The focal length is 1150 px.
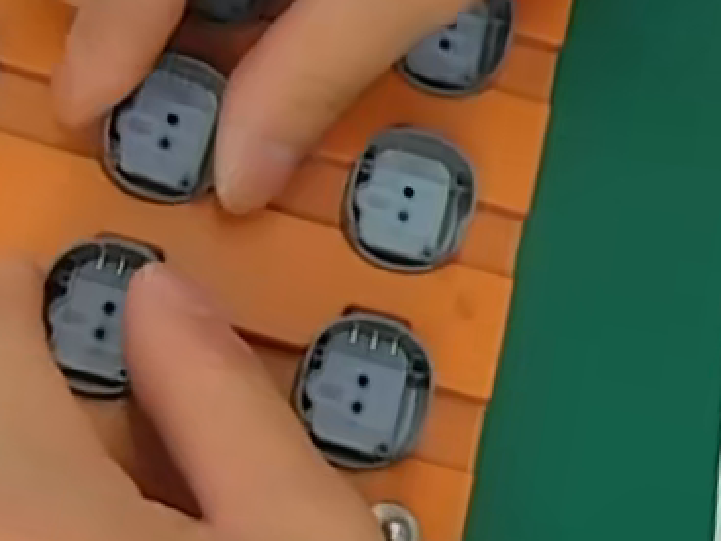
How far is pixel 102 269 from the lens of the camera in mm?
222

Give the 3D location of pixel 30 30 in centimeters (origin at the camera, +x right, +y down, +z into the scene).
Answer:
(-6.8, -4.9, 23.4)

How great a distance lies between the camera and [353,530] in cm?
16.7

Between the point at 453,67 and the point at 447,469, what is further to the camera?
the point at 453,67

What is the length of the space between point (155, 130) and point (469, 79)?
0.07m

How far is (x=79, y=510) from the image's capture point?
144 millimetres

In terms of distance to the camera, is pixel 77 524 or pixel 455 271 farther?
pixel 455 271

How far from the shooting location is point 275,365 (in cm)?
22.6

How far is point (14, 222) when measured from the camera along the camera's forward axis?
0.727 feet

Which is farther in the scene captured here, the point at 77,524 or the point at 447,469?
the point at 447,469

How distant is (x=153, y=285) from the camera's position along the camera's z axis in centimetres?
19.4

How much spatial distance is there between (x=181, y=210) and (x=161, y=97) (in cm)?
2.3

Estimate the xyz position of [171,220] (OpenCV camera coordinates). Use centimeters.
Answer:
(-3.8, -1.0, 22.7)

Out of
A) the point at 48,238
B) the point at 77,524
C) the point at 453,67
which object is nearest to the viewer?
the point at 77,524

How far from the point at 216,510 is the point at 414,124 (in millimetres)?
106

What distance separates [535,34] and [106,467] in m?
0.15

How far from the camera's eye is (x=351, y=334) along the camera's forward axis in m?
0.23

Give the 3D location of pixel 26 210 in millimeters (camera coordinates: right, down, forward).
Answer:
(-66, -12, 223)

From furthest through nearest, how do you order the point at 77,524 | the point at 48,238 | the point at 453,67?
the point at 453,67, the point at 48,238, the point at 77,524

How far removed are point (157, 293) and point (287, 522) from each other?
5.1 cm

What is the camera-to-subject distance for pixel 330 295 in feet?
0.75

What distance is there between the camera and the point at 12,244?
22.0cm
